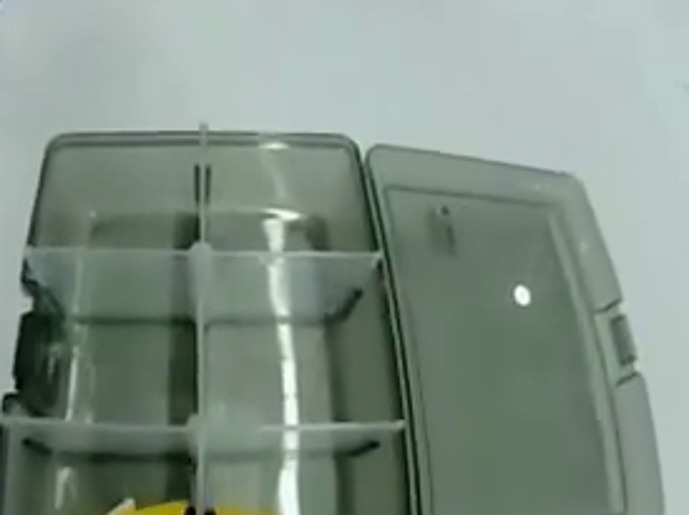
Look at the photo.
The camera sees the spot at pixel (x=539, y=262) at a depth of 9 in.
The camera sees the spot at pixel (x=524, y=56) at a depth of 13 in.
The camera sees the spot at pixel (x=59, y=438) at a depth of 5 in.
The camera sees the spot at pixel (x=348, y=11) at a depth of 13 in.
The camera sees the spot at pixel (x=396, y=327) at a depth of 6 in.
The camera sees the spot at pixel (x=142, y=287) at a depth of 7 in.
